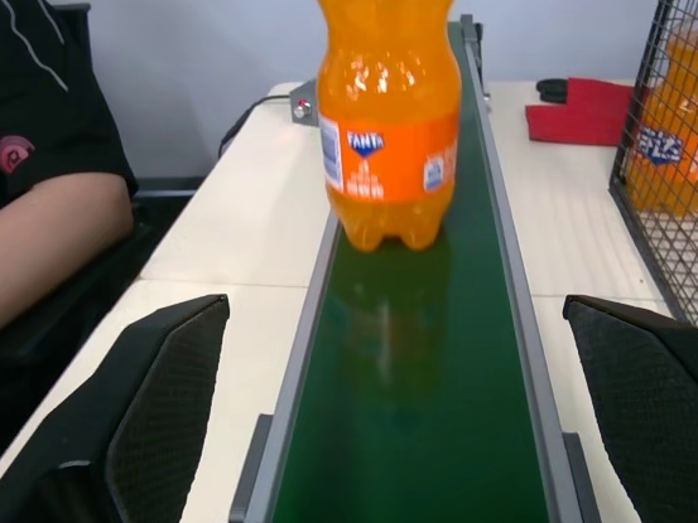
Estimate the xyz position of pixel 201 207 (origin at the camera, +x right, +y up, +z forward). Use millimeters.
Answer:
(-131, 48, 443)

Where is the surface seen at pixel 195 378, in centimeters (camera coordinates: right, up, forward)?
(-2.5, -1.9, 8.1)

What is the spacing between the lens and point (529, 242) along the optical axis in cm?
35.0

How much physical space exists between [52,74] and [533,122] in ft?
1.546

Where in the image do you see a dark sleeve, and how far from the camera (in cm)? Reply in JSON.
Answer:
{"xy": [67, 122], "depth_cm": 48.6}

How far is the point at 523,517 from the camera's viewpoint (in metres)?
0.132

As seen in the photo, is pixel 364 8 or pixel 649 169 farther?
pixel 649 169

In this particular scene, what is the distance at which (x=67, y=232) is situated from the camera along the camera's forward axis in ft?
1.485

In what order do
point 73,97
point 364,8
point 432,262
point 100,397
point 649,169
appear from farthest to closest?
point 73,97 → point 649,169 → point 432,262 → point 364,8 → point 100,397

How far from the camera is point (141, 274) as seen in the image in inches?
14.48

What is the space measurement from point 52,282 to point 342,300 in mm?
356

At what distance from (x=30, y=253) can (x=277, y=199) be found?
0.218 meters

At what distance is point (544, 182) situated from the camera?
16.19 inches

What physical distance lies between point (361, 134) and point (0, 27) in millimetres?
452

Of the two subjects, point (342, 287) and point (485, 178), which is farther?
point (485, 178)

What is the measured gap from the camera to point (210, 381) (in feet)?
0.292

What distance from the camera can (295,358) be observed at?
0.183 metres

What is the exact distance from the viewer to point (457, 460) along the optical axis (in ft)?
0.481
